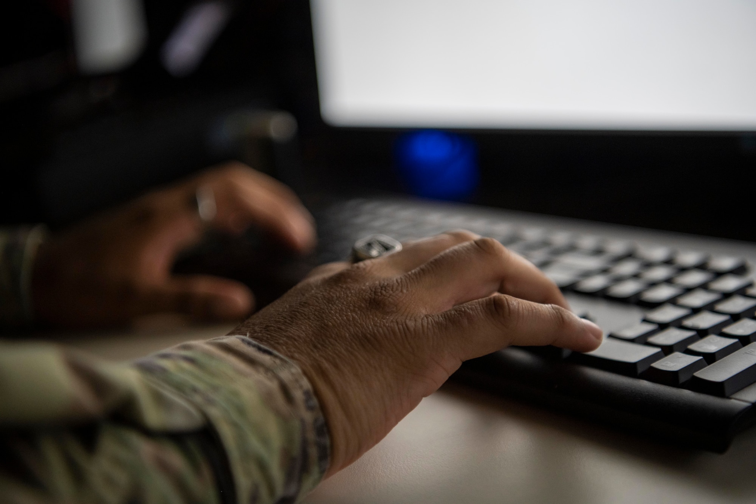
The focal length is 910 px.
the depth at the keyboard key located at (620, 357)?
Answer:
The keyboard key located at (620, 357) sits about 290 mm away.
